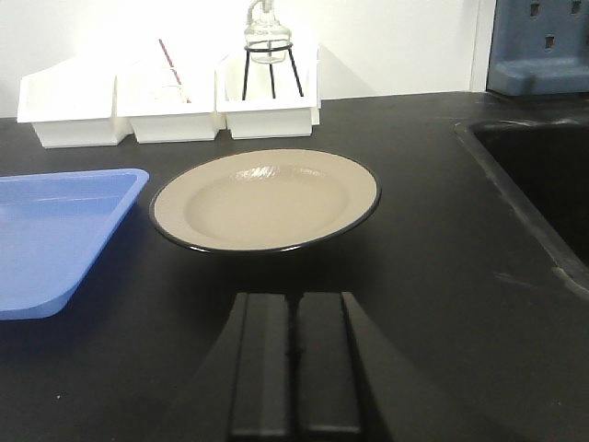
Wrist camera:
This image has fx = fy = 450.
Along the camera's viewing axis, the point at (479,363) is 30.3 cm out.
Relative to the camera, the point at (438,25) is deeper than the point at (479,284) by 44.0 cm.
From where the picture was taken, the point at (374,24) is about 81.6 cm away.
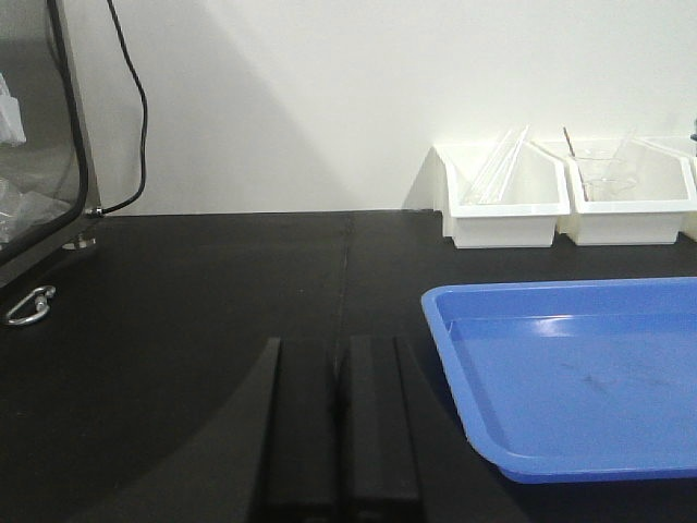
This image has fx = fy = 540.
Along the camera's viewing axis, the point at (48,77) is 74.1 cm out.
Relative to the camera, the point at (34,282) is deeper than the point at (301,369) by 58.4 cm.
From where the picture was taken, the point at (501,467) is about 32.1 cm away.
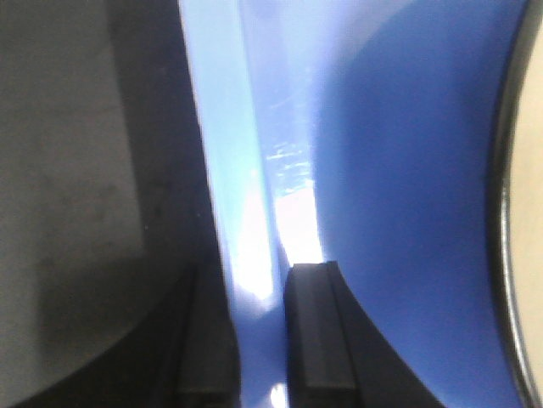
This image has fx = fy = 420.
Along the camera's viewing axis, the point at (177,19) is 13.0 cm out.
Relative to the camera, the point at (528,259) is deeper than the point at (379,336) by 4.8 cm.
From where the picture was taken, the point at (243,104) is about 9.6 cm away.
